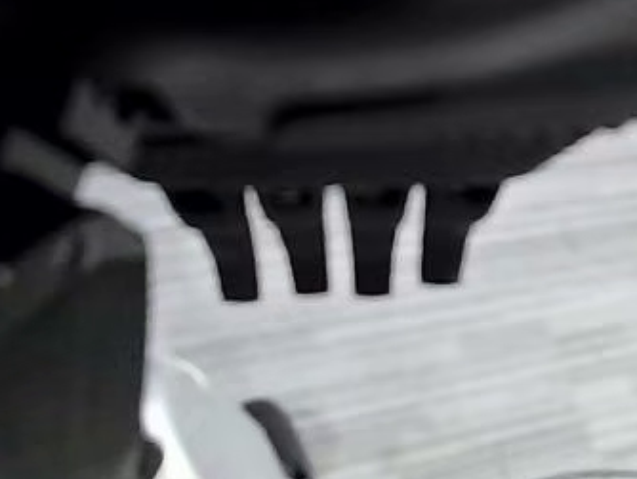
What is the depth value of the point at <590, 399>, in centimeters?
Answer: 67 centimeters
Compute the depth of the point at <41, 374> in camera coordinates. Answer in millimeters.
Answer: 105 millimeters
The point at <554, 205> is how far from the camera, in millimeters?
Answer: 770 millimeters
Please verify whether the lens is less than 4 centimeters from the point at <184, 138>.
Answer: No
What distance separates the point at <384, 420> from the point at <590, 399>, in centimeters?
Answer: 27 centimeters
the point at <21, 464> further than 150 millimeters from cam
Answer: No
